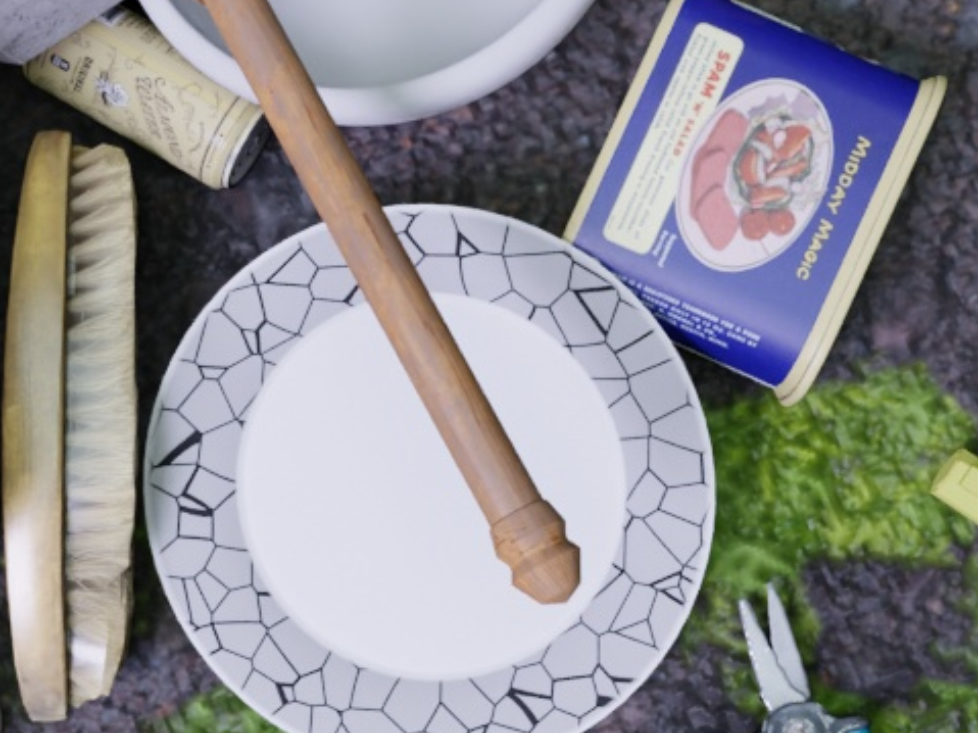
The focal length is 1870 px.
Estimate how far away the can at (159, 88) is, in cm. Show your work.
Edge pixels: (61, 41), (258, 155)
Physical span ≈ 7.7 cm
Span in the image = √((258 - 61)² + (155 - 41)²) = 228 px
Distance from the camera = focal length · physical span / span in the image = 1870 · 7.7 / 228 = 63.2 cm
